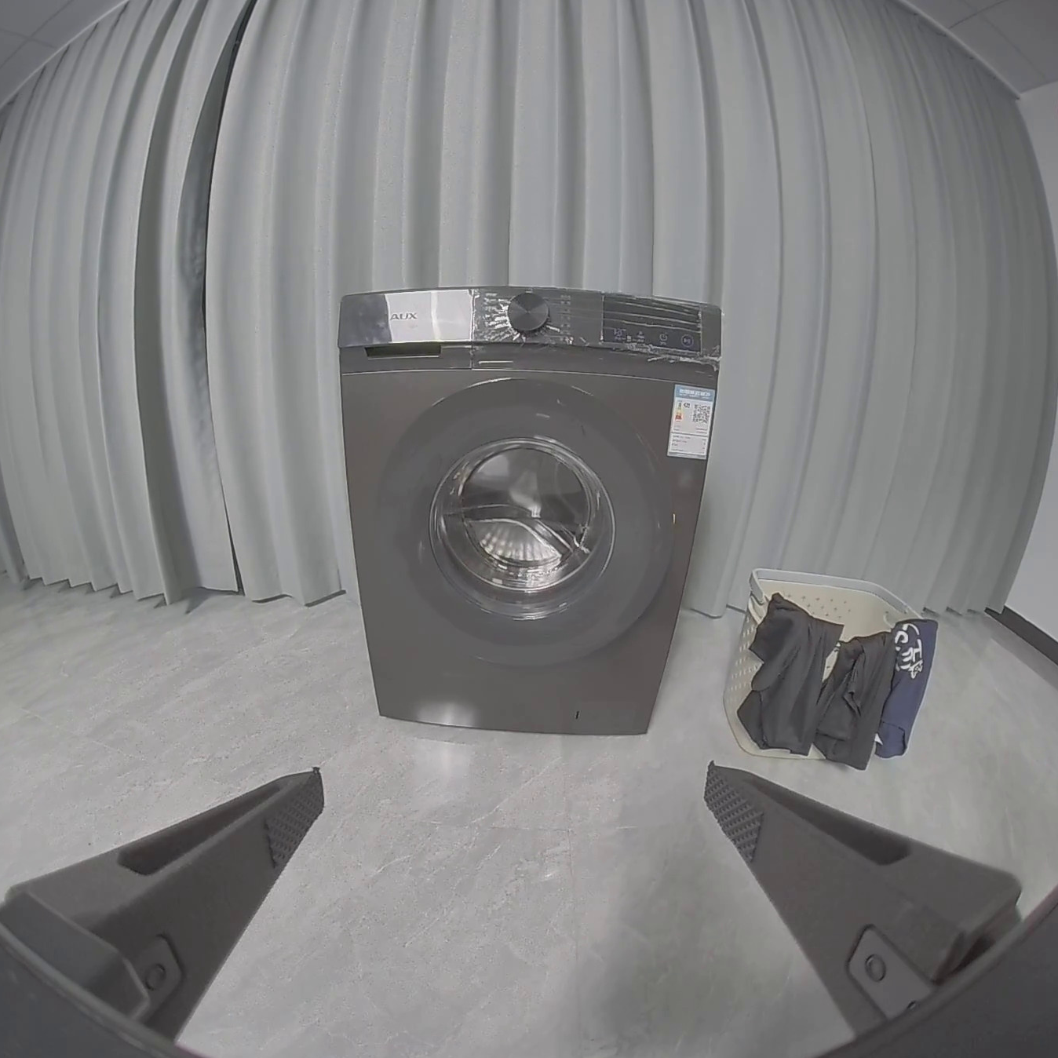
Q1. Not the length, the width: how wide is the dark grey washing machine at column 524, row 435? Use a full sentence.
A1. The dark grey washing machine at column 524, row 435 has a width of 0.577 m.

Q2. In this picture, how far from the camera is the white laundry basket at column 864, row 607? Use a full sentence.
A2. As far as I can tell, the white laundry basket at column 864, row 607 is 0.790 m from the camera.

